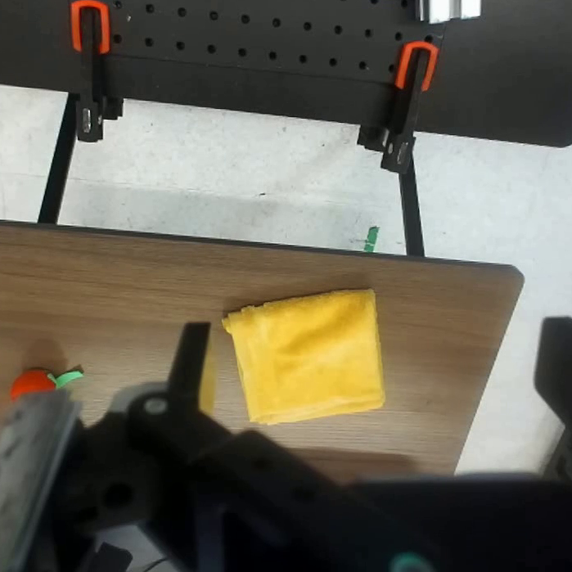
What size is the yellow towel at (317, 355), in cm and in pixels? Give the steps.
Physical size ≈ 17.0 cm
Edge pixels: (238, 368), (379, 346)
Size in the image = sqrt((379 - 238)^2 + (368 - 346)^2) = 143 px
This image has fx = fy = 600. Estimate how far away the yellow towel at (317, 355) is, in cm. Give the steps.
Depth = focal length * physical size / size in the image = 600 * 17.0 / 143 = 71.3 cm
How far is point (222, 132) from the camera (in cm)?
128.2
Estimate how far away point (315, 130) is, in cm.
129.1
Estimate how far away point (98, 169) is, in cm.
130.7
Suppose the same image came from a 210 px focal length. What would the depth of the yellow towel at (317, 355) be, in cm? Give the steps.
Depth = focal length * physical size / size in the image = 210 * 17.0 / 143 = 25.0 cm
